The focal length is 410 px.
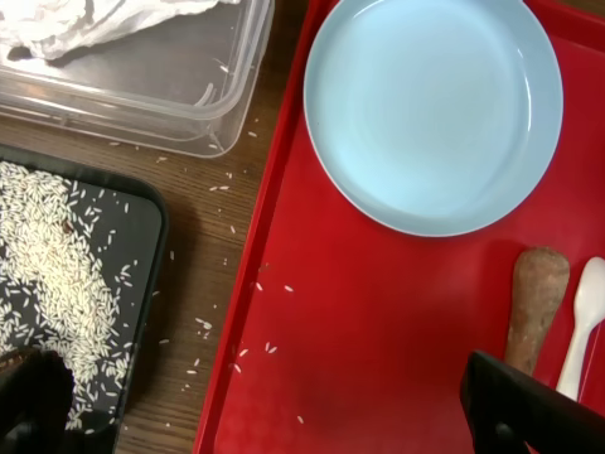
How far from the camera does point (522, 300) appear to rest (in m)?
0.30

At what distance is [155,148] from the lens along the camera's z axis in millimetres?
269

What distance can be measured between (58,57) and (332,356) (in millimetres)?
272

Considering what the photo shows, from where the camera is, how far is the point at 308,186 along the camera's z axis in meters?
0.29

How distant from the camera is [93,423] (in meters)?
0.26

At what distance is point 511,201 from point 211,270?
215 mm

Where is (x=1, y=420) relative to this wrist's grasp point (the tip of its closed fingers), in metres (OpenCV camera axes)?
(-0.044, 0.000, -0.027)

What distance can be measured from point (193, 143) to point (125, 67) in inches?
2.60

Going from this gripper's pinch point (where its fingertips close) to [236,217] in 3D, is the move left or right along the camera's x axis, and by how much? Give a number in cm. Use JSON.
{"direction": "left", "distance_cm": 3.7}

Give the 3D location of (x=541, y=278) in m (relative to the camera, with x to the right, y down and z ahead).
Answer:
(0.163, 0.035, 0.294)

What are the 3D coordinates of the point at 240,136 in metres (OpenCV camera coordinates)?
(-0.044, -0.063, 0.282)

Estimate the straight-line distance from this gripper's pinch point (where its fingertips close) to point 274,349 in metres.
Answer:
0.20

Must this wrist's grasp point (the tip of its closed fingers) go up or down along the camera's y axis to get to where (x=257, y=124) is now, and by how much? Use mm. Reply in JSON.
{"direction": "up", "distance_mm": 106}

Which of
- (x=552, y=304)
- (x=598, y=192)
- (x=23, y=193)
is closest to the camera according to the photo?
(x=23, y=193)

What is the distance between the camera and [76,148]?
260 mm

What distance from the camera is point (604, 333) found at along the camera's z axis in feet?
1.10

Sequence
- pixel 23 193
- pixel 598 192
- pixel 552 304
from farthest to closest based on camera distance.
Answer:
pixel 598 192, pixel 552 304, pixel 23 193

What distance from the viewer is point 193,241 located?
27.8cm

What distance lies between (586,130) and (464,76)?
0.357 feet

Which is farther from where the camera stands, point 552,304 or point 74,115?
point 552,304

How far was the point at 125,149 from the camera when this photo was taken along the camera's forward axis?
26.7cm

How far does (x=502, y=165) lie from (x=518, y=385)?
265mm

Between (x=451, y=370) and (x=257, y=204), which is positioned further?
(x=451, y=370)

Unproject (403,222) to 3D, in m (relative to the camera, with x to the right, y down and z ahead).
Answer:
(0.070, -0.003, 0.293)

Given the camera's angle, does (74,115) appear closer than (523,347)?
Yes

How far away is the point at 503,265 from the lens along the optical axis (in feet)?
1.05

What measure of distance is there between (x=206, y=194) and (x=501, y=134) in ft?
0.72
